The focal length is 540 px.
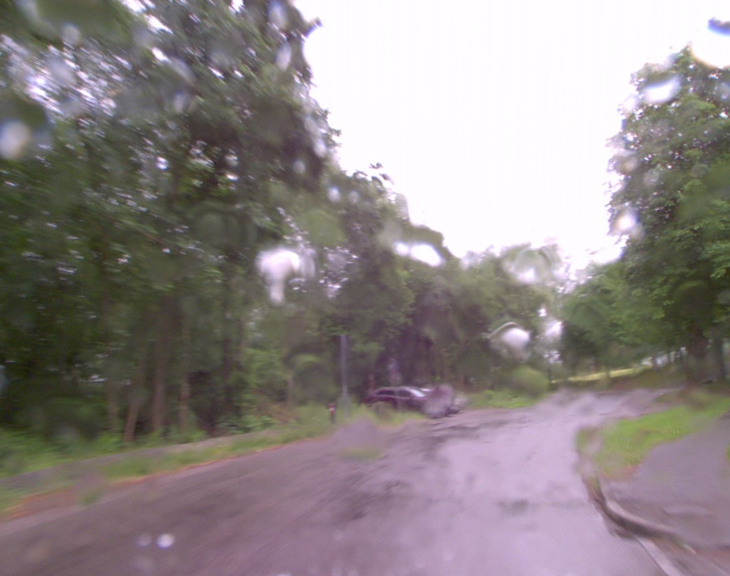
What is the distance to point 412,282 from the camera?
49.2m

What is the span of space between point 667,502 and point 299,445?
32.1ft

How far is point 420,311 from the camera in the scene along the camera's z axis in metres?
47.0

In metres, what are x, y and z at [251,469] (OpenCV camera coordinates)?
(-2.11, 3.34, 9.66)

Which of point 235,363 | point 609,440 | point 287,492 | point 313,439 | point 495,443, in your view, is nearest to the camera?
point 287,492

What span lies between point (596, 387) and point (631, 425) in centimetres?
4979

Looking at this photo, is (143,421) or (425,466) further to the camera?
(143,421)

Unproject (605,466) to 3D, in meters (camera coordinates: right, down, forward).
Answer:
(3.80, 2.77, 8.05)

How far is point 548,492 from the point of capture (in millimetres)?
7362

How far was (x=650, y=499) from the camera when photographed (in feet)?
19.6

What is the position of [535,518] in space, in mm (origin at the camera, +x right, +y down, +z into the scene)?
(2016, 2663, 5941)

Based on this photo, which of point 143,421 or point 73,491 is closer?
point 73,491

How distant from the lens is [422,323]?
153ft

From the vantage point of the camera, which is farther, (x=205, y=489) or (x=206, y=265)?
(x=206, y=265)

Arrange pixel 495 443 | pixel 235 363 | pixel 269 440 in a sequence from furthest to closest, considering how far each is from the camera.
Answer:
pixel 235 363 > pixel 269 440 > pixel 495 443

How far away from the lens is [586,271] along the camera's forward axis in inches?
2513

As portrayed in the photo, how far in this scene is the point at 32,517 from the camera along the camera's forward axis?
21.2 feet

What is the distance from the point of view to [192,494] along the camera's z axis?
750cm

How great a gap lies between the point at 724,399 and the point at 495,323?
36.3 meters

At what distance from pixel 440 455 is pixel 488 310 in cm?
3888

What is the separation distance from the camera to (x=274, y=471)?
30.8ft

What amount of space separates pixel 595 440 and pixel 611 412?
1031cm

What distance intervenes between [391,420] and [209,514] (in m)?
14.7
